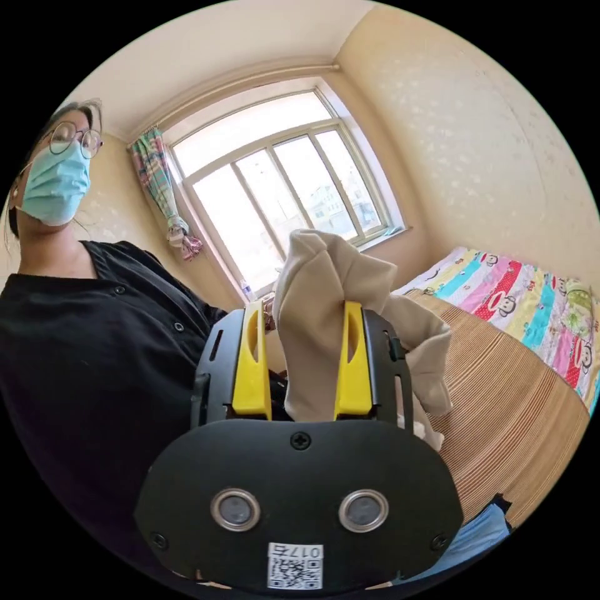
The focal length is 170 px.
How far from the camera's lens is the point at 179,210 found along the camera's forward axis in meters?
1.25

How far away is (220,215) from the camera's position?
151.8 centimetres

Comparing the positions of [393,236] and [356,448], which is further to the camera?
[393,236]

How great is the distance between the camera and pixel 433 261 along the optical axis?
1629mm

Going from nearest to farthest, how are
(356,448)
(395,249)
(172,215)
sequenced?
1. (356,448)
2. (172,215)
3. (395,249)

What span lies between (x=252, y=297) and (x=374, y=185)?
178.4 centimetres

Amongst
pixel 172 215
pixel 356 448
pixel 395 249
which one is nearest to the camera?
pixel 356 448

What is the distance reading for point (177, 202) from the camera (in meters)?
1.21

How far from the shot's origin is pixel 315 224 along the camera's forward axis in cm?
166.6

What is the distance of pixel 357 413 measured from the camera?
2.26 inches

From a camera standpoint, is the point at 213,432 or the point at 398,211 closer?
the point at 213,432

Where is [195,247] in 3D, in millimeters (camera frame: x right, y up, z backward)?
(-902, 511, -1358)

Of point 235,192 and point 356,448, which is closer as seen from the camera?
point 356,448

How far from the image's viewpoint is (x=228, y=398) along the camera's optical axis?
62mm

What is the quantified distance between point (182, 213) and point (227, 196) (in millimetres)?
479

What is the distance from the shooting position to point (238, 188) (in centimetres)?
145.1

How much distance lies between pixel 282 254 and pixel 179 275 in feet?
3.30

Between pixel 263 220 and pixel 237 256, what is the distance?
445 mm

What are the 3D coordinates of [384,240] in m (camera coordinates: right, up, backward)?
(0.872, 0.641, -1.555)

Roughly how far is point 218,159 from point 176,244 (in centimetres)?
95.3

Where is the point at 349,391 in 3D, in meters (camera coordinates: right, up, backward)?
(0.021, -0.035, -0.064)

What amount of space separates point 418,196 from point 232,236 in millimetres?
1986

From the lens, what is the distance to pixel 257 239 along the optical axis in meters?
1.65
